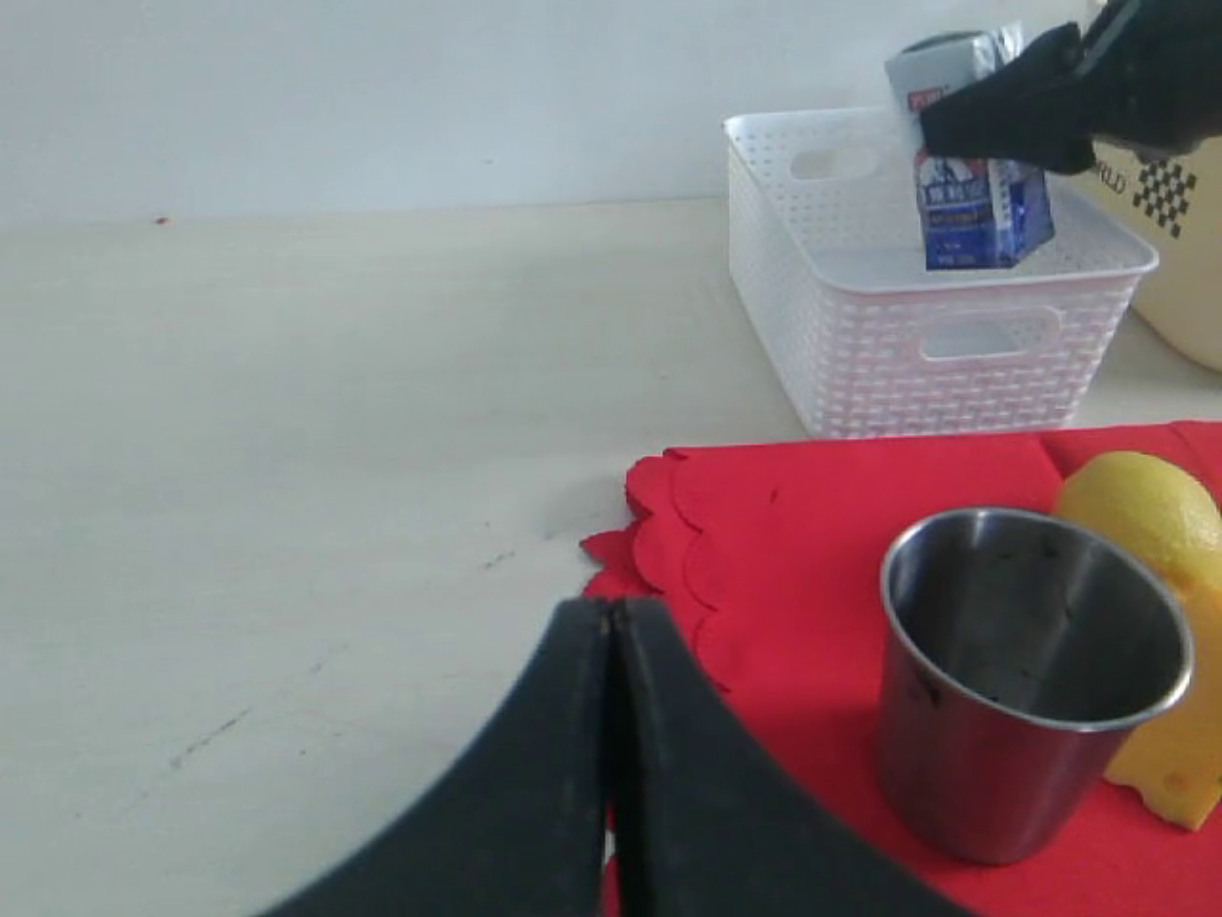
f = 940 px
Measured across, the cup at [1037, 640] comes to 9.9 centimeters.
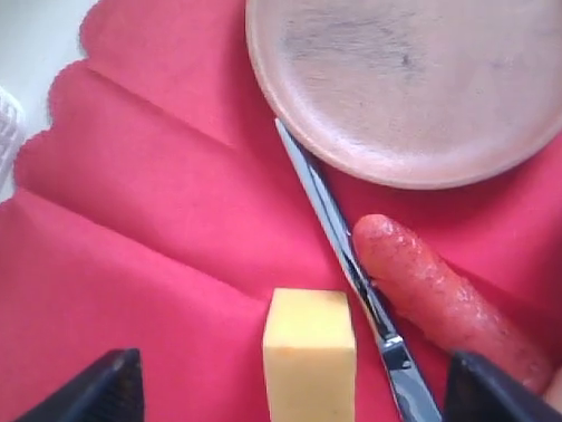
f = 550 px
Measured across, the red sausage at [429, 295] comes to 2.7 centimeters.
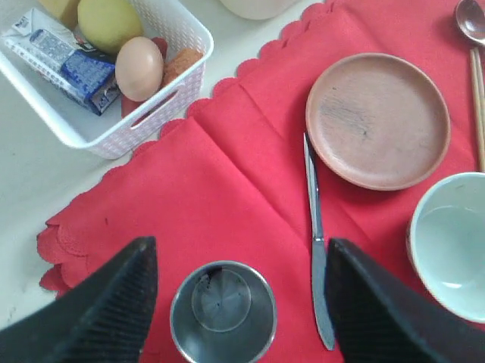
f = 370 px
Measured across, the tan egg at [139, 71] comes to 4.1 centimeters.
